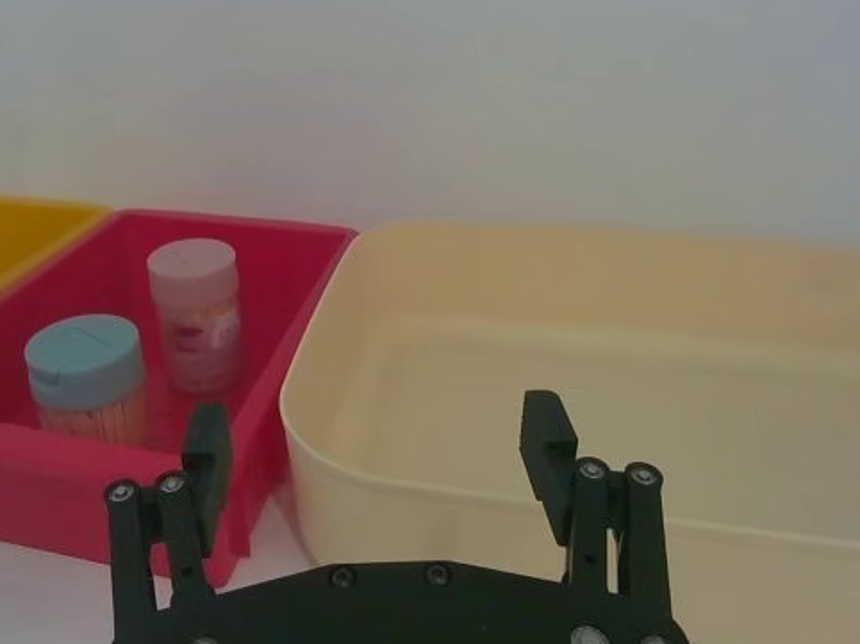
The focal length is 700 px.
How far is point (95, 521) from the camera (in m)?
0.30
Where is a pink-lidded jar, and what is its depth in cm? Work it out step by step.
Location: (193, 275)
Endpoints: (188, 239), (210, 391)
Size in the image = √((210 − 188)² + (391 − 239)²) = 154 px
True size ≈ 9.0 cm
Distance = focal length × true size / size in the image = 700 × 9.0 / 154 = 40.9 cm
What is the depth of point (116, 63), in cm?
52.9
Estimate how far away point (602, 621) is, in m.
0.10
